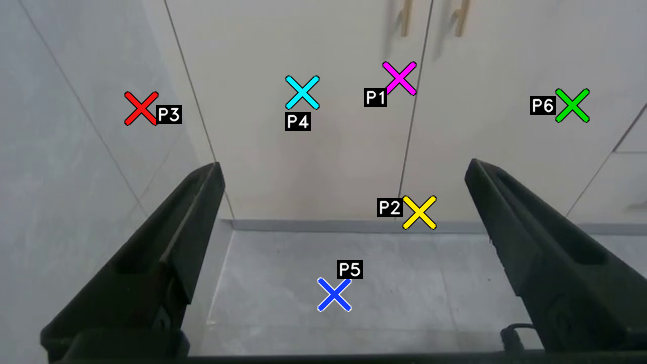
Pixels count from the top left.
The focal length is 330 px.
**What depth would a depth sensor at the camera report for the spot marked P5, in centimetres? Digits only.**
78.0

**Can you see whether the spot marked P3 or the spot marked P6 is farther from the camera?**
spot marked P6

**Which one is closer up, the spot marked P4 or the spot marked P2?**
spot marked P4

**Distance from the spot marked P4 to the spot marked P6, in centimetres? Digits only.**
49.6

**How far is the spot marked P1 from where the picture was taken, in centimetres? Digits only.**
56.4

